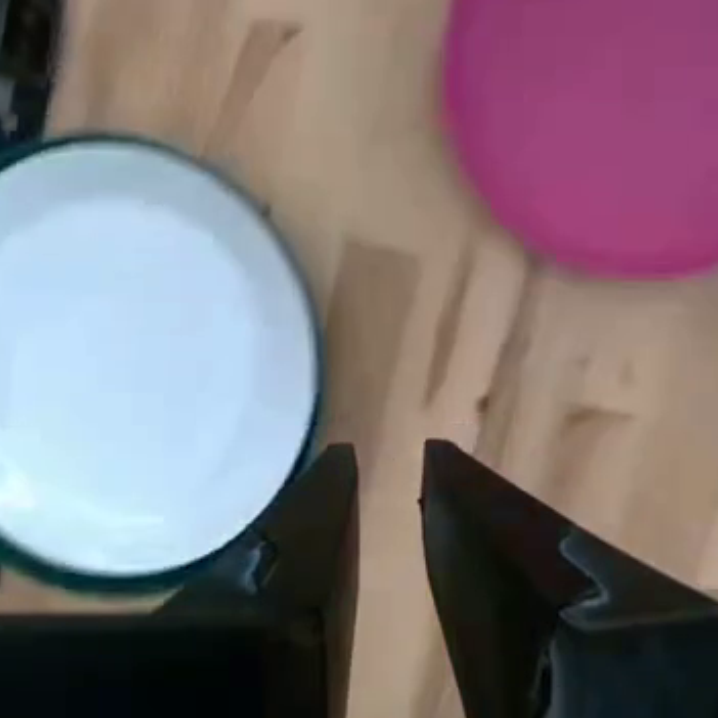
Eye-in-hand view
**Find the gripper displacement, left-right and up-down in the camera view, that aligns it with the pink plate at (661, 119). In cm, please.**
15.7 to the right, then 5.4 up

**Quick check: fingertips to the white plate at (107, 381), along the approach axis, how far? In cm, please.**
26.2

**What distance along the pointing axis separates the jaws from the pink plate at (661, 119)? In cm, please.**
25.5

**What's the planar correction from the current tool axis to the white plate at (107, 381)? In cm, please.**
13.9 to the left, then 9.0 down

